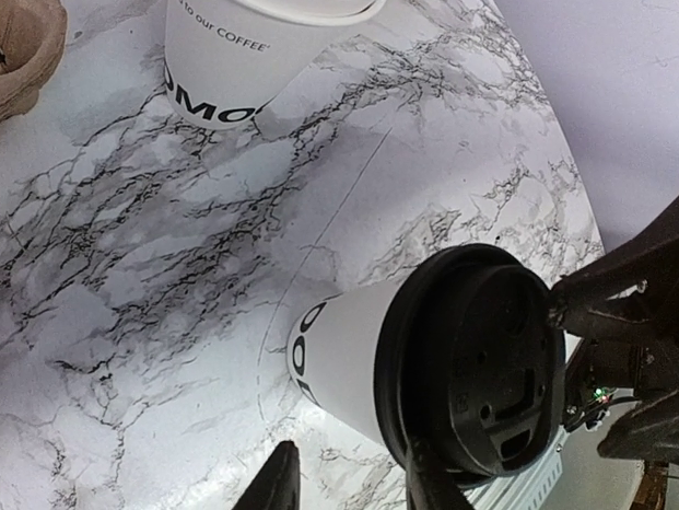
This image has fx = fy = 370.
is the camera less than 46 centimeters away from pixel <308, 193>
Return JSON. Answer: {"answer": true}
Length of the straight line joining pixel <55, 403> and pixel <334, 211>? Measure in centimeters. Return JSON. Answer: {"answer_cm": 18.9}
Give me the range from the camera to pixel <499, 371>. Measure in centimeters. Return JSON. Answer: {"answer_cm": 10.3}
Where along the depth axis is pixel <153, 407>, counting from the camera? Measure in centimeters. Return JSON. Answer: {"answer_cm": 15.6}
What depth would a depth sensor at the camera report for pixel <203, 152>? Measure in centimeters. Return JSON. Answer: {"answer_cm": 18.9}
Guess how far pixel <523, 424> is from the lens. Measure in centimeters. Return JSON. Answer: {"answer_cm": 10.5}
